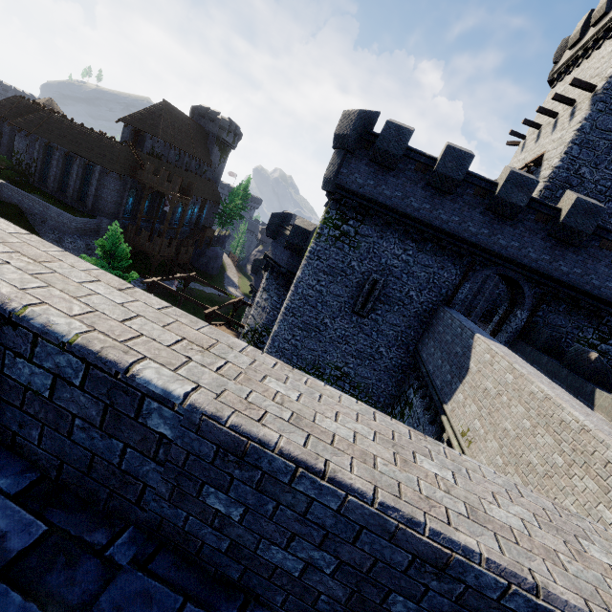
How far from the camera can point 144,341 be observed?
78.9 inches

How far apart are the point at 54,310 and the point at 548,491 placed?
7.34 meters

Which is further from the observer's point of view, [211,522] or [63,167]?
[63,167]

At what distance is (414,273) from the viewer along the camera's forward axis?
53.2 feet

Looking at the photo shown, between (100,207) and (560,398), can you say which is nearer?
(560,398)

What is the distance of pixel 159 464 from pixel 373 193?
15776 millimetres

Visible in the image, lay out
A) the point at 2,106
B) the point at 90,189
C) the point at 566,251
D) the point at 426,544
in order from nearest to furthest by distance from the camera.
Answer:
the point at 426,544 → the point at 566,251 → the point at 90,189 → the point at 2,106

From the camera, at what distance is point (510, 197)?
13844 mm

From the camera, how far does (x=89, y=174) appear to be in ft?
124

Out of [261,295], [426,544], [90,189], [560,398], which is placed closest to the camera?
[426,544]

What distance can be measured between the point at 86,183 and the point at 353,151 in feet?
125

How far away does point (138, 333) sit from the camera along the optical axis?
2.06m

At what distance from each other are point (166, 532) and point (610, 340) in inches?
806

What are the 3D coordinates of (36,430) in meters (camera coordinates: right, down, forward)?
(-1.71, 0.79, 1.95)

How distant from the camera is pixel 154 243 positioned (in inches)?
1565

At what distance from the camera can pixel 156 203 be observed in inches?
1775

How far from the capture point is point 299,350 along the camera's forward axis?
1836 centimetres

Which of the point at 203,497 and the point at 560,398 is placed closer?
the point at 203,497

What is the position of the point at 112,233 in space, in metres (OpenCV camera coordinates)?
(-14.78, -5.51, 23.36)

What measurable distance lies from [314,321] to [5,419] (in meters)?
16.0

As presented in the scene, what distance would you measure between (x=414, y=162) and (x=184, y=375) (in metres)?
16.1

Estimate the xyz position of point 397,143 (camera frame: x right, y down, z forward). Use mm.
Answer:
(4288, -7610, 14367)

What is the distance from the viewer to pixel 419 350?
614 inches
